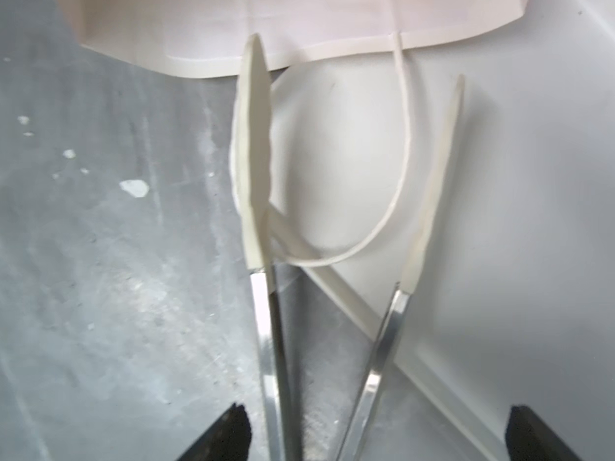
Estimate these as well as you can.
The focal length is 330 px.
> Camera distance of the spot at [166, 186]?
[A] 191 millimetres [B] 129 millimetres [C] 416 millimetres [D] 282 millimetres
[A] 191 millimetres
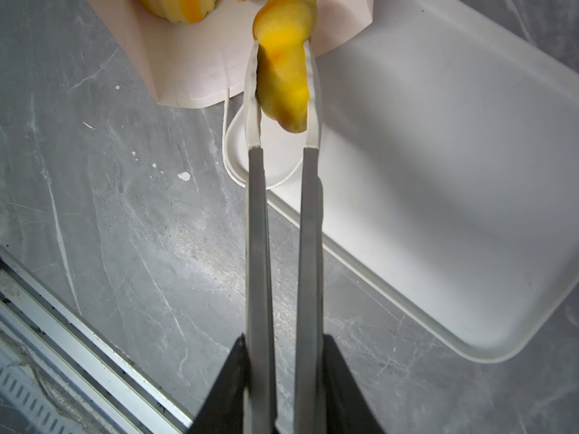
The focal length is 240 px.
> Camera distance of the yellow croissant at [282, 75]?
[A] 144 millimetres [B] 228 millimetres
[A] 144 millimetres
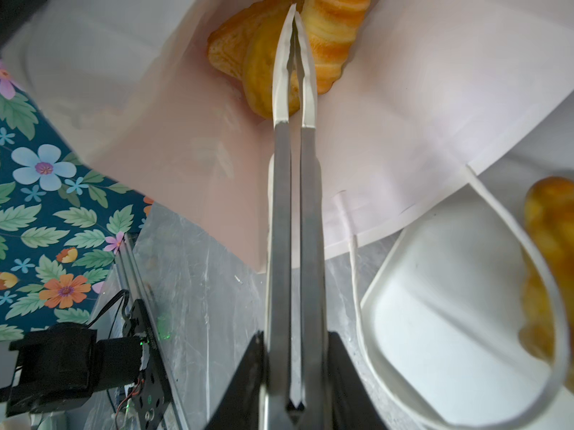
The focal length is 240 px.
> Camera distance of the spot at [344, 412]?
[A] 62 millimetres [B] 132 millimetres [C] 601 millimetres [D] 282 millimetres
[A] 62 millimetres
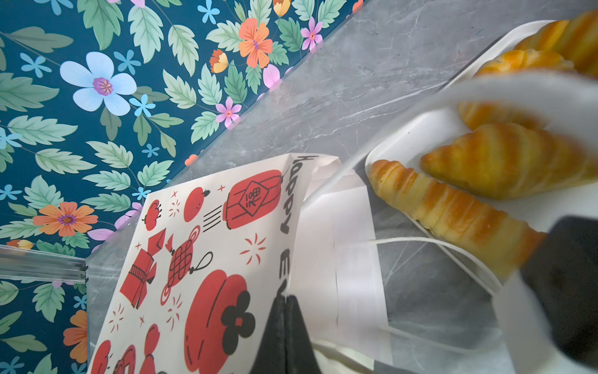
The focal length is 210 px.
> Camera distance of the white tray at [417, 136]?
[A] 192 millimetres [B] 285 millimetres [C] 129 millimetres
[B] 285 millimetres
